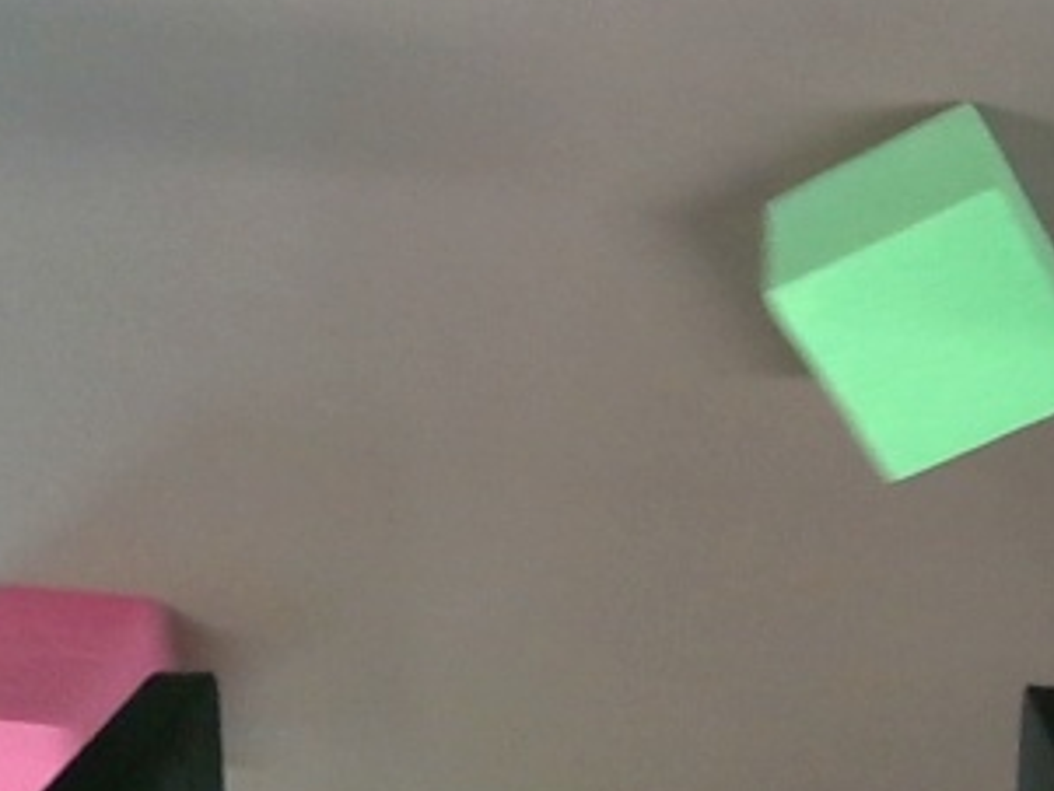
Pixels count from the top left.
Does the small matte pink foam cube @ 33,670 appear to the left or to the right of the green block @ 919,285 in the frame?
left
Image-space vertical direction needed to move the green block @ 919,285 onto the small matte pink foam cube @ 33,670: up or down?
down
Considering the gripper fingers open to 3 centimetres, is the green block @ 919,285 too wide to fit between them? Answer yes or no.
yes
